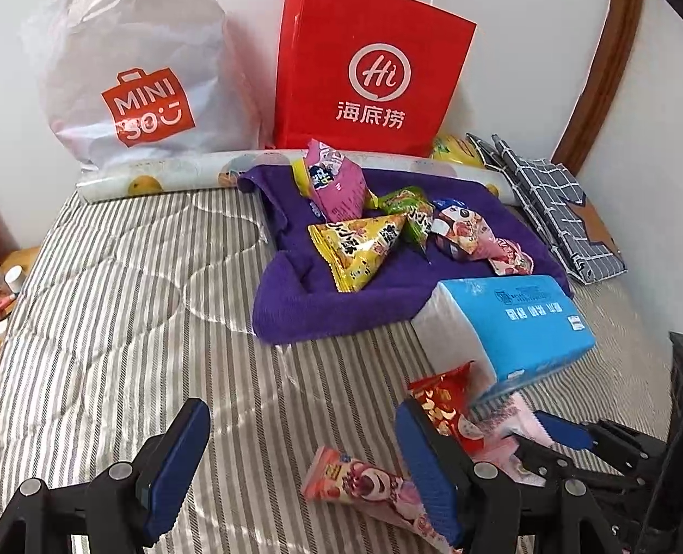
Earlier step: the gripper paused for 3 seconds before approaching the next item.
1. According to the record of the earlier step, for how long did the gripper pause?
3 seconds
2. For this image, determine the depth of point 129,382. Measure in millimetres. No need to be exact. Answer in a sentence.
The camera sees point 129,382 at a depth of 185 mm.
3. Which of the purple towel at pixel 336,304 or the long pink strawberry-print packet at pixel 363,484 is the shorter distance from the camera? Answer in a sentence.
Depth-wise, of the purple towel at pixel 336,304 and the long pink strawberry-print packet at pixel 363,484, the nearer is the long pink strawberry-print packet.
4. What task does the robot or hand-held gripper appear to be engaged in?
Sorting or gathering snack packets
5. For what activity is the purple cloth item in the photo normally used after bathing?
Drying
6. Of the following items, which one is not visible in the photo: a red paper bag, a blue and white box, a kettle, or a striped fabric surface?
Kettle
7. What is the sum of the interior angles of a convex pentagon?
The interior angles of a convex pentagon sum to 540 degrees.
8. From this vantage point, how far off is point 297,468? Measure in millimetres. No need to be exact. Answer in a sentence.
The distance from the camera to point 297,468 comes out to 173 mm.
